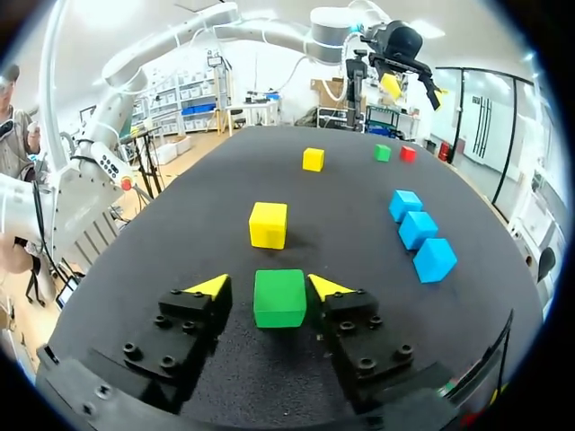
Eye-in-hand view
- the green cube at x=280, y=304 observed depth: 10 cm.
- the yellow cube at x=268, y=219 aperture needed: 3 cm.
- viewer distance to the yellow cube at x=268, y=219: 16 cm.
